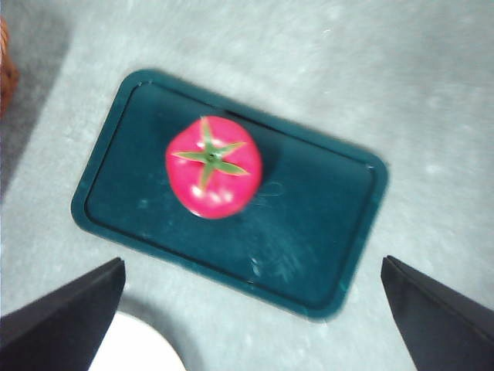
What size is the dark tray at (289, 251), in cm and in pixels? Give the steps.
Physical size ≈ 26.0 cm
Edges: (97, 142), (364, 244)
Size in pixels = sqrt((364 - 97)^2 + (244 - 142)^2) = 286 px
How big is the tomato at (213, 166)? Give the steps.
Physical size ≈ 7.6 cm
Edges: (184, 130), (244, 205)
Size in pixels = sqrt((244 - 184)^2 + (205 - 130)^2) = 96 px
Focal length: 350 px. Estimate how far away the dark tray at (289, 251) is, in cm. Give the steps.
Distance from the camera = focal length * physical size / size in pixels = 350 * 26.0 / 286 = 31.8 cm
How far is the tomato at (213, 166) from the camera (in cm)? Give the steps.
Distance from the camera = focal length * physical size / size in pixels = 350 * 7.6 / 96 = 27.7 cm
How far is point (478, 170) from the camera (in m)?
0.327
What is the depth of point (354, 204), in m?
0.320
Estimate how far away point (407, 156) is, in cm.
32.7
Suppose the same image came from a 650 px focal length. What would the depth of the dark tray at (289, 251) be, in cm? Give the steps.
Distance from the camera = focal length * physical size / size in pixels = 650 * 26.0 / 286 = 59.1 cm
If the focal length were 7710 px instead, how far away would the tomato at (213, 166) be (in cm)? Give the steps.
Distance from the camera = focal length * physical size / size in pixels = 7710 * 7.6 / 96 = 610.4 cm
